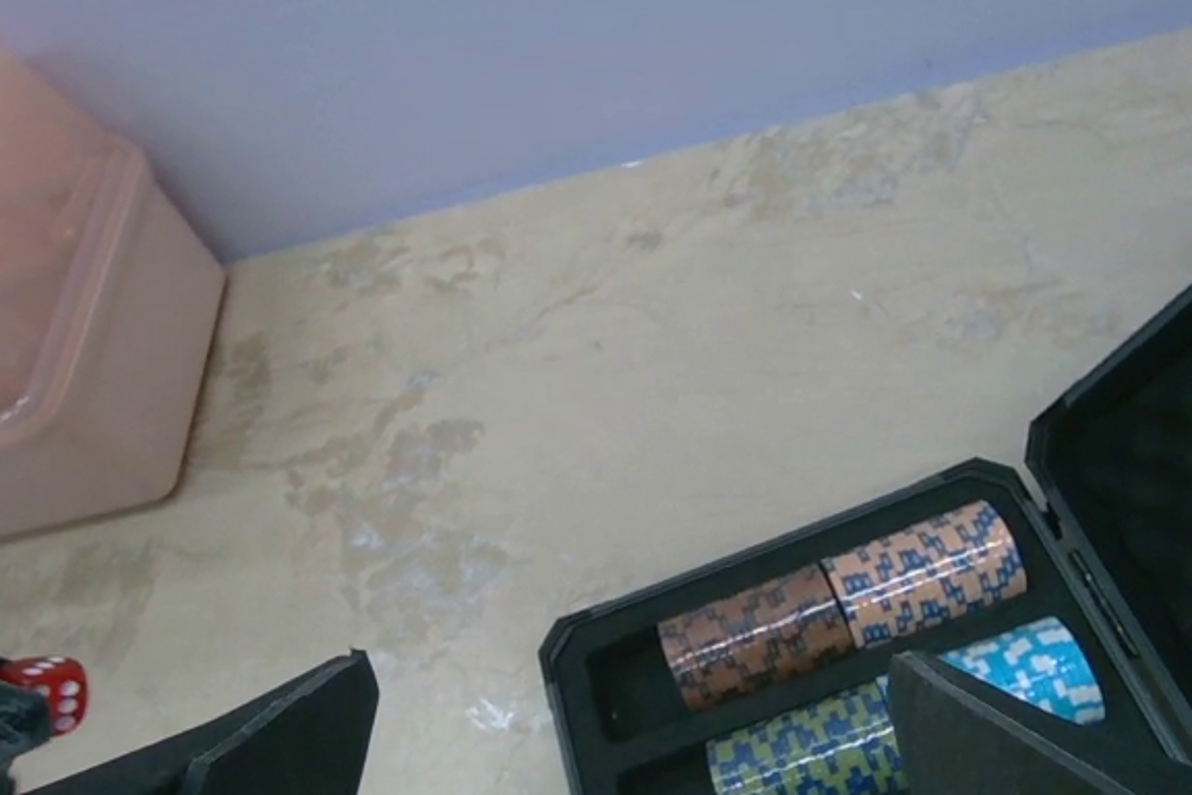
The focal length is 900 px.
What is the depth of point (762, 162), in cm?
54.9
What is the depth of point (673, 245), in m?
0.537
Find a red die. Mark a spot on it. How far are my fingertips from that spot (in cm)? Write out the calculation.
Where the fingertips would meet: at (630, 669), depth ~ 14.6 cm
Red die: at (52, 675), depth ~ 23.6 cm
Forward = object depth - fingertip depth = 23.6 - 14.6 = 9.0 cm
Right of the fingertips ~ -15.5 cm
Down from the fingertips ~ 2.4 cm
Distance = sqrt(forward**2 + right**2 + down**2) = sqrt(9.0**2 + (-15.5)**2 + 2.4**2) = 18.1 cm
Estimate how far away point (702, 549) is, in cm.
43.7
